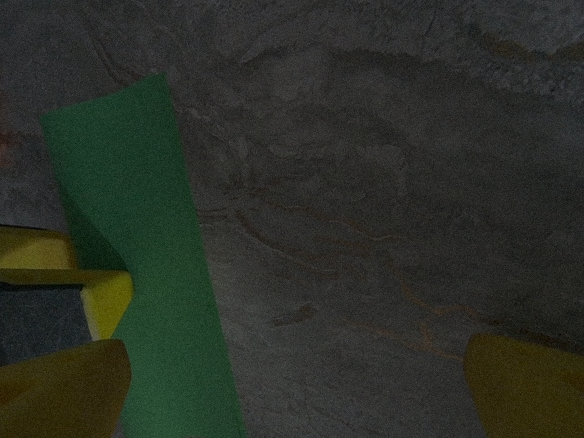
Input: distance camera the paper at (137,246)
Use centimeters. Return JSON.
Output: {"value_cm": 20}
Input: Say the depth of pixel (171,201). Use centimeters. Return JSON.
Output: {"value_cm": 18}
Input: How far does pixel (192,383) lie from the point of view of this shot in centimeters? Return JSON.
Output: {"value_cm": 19}
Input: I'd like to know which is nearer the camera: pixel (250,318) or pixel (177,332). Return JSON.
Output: {"value": "pixel (250,318)"}
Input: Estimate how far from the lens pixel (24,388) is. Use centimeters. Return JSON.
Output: {"value_cm": 7}
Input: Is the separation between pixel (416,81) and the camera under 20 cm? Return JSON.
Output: {"value": true}
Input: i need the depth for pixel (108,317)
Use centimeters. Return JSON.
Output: {"value_cm": 17}
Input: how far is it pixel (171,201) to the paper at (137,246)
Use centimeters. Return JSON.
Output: {"value_cm": 4}
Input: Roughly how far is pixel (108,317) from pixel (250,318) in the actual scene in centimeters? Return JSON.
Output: {"value_cm": 7}
